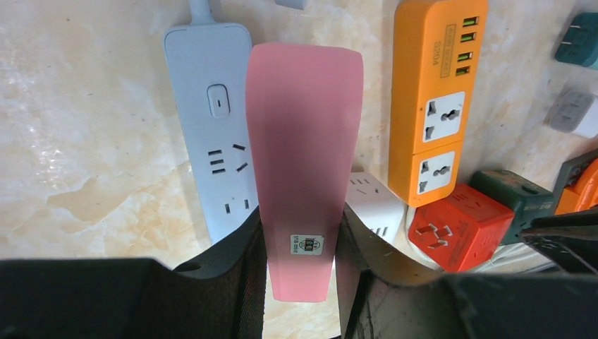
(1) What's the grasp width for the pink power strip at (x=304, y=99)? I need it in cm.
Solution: approximately 3.1 cm
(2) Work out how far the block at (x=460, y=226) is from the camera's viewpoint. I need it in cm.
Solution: approximately 26.1 cm
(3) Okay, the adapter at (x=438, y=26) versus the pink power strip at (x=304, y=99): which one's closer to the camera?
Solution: the pink power strip
